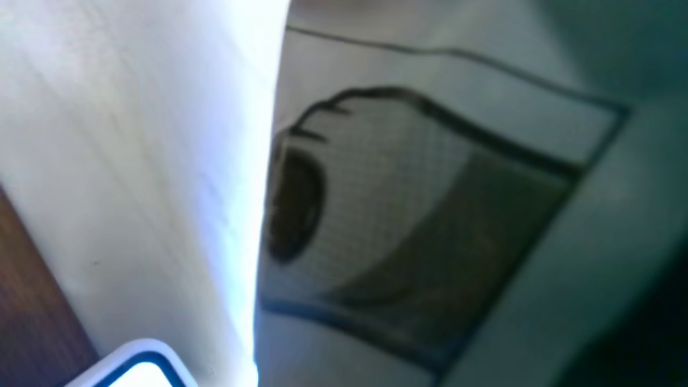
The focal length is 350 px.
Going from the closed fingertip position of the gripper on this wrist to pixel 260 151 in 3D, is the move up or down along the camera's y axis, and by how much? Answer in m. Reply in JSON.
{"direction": "up", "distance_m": 0.061}

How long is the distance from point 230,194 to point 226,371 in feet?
0.424

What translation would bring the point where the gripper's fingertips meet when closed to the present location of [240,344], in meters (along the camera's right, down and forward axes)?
(-0.071, 0.072, 0.150)

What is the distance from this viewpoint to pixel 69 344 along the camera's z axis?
0.813 ft

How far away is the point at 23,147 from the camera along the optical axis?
260mm

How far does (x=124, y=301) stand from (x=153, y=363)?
7.9 cm

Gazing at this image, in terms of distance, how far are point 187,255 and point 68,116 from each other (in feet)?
0.438

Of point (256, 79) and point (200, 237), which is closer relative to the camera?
point (256, 79)

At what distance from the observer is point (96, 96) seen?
24.3 centimetres

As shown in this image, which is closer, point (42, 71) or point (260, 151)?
point (260, 151)

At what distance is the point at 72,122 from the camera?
249 mm

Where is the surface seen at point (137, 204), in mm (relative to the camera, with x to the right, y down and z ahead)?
(-145, 9, 247)

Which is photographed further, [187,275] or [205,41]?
[187,275]

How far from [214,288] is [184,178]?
7.9 centimetres

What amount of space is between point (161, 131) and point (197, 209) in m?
0.058

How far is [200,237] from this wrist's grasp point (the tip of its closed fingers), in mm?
175

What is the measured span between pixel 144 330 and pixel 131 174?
0.383 feet

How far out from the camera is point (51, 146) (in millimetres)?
255

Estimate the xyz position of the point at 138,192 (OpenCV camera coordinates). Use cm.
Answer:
(-14.4, 0.1, 24.6)

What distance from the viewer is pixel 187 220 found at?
24.1cm

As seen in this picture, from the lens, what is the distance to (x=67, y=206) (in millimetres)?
259

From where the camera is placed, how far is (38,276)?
0.252m

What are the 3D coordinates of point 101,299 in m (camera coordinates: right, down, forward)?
(-0.182, 0.082, 0.263)

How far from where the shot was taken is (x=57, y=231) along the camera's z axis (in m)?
0.264
